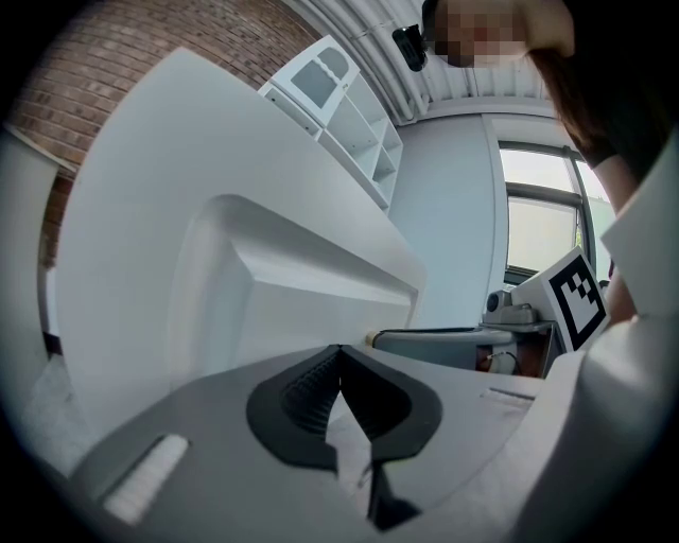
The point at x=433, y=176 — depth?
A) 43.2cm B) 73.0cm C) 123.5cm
C)
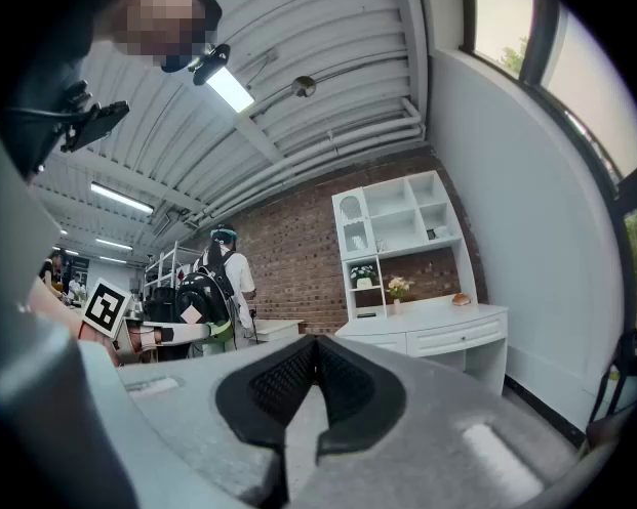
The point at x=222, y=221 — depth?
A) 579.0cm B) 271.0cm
B)
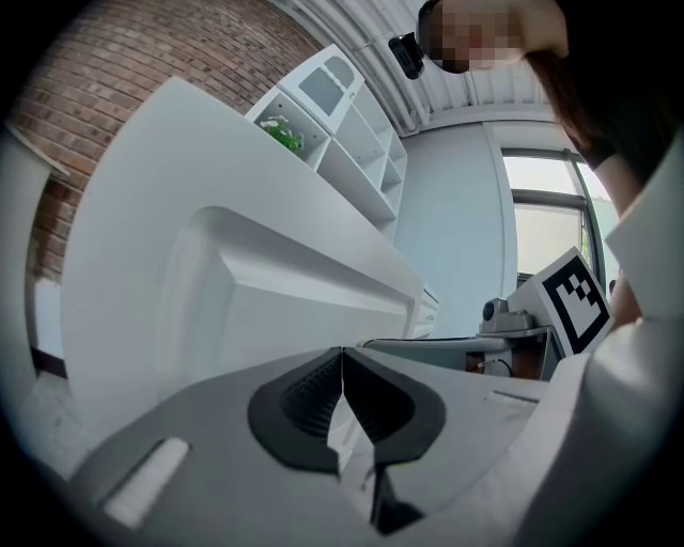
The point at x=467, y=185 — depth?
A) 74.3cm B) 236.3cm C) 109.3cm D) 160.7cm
C)
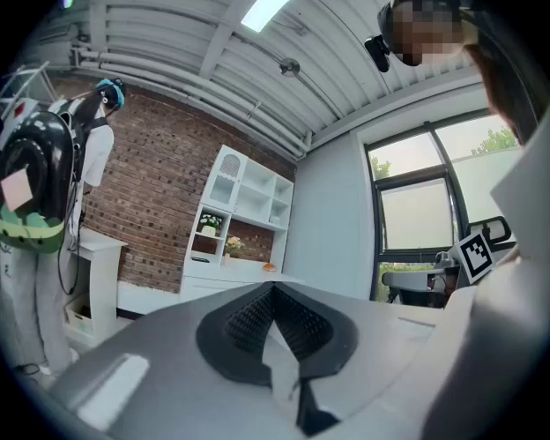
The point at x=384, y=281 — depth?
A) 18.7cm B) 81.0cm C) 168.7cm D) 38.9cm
A)
